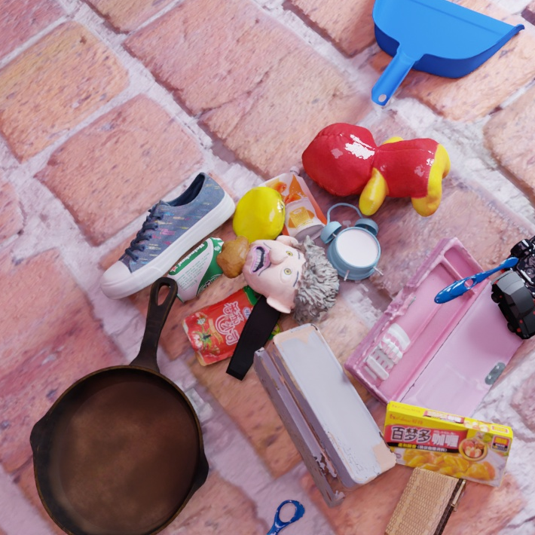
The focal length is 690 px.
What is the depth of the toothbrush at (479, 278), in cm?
90.8
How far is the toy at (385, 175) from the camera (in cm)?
100.8
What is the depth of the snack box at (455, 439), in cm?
85.8
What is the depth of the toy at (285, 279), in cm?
95.2
